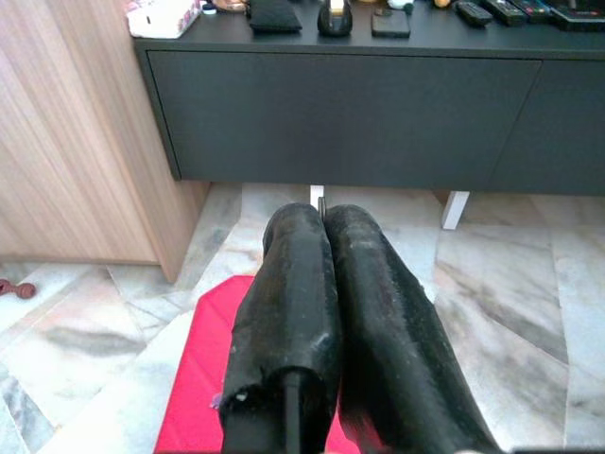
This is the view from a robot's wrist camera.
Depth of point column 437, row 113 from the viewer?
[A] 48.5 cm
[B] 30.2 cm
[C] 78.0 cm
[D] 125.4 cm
[C]

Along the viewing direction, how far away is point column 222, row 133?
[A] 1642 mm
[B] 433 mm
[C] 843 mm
[C]

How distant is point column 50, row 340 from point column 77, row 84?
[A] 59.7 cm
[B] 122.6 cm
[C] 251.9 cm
[A]

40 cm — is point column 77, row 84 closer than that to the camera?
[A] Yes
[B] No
[B]

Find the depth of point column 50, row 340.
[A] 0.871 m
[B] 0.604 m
[A]

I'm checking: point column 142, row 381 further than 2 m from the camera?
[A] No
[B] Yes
[A]

